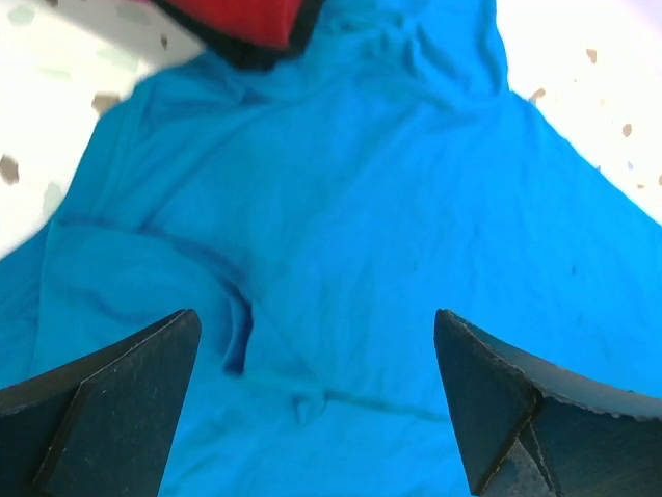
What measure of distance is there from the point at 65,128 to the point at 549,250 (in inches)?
13.94

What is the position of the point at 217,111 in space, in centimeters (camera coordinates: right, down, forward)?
(-6.6, -8.0, 23.7)

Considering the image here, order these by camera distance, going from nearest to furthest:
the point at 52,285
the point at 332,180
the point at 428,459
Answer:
the point at 52,285 → the point at 332,180 → the point at 428,459

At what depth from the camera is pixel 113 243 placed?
0.742ft

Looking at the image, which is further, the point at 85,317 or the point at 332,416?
the point at 332,416

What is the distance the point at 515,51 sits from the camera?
30.8cm

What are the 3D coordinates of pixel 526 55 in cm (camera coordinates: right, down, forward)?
(15.3, -15.0, 31.2)

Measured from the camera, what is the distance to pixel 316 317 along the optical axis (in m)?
0.273

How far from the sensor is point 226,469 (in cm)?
26.2

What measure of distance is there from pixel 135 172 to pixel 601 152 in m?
0.370

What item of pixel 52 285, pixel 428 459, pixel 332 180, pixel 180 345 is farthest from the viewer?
pixel 428 459

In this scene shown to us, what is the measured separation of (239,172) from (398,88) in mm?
122

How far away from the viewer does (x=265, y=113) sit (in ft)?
0.810

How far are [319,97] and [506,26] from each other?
16.4 centimetres

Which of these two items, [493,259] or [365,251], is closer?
[365,251]

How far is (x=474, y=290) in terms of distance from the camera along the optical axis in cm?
31.6

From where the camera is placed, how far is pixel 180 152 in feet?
0.764

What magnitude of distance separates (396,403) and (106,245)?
0.735 feet

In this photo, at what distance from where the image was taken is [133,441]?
99 millimetres

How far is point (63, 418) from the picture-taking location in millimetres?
74

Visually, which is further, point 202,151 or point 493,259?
point 493,259

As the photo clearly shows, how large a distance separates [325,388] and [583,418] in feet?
0.773

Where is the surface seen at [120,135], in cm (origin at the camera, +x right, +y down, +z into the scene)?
(-11.5, -6.1, 22.1)
